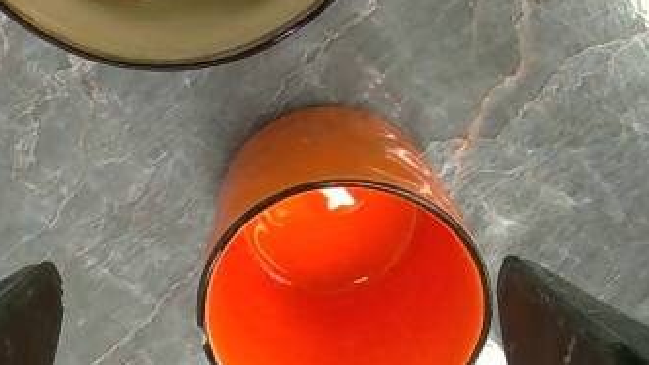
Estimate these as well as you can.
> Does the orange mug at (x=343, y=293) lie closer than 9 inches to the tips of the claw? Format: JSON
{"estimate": true}
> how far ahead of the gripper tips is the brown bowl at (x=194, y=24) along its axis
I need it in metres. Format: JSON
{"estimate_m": 0.096}
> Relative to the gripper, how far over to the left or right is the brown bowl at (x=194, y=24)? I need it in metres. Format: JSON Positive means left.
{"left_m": 0.025}
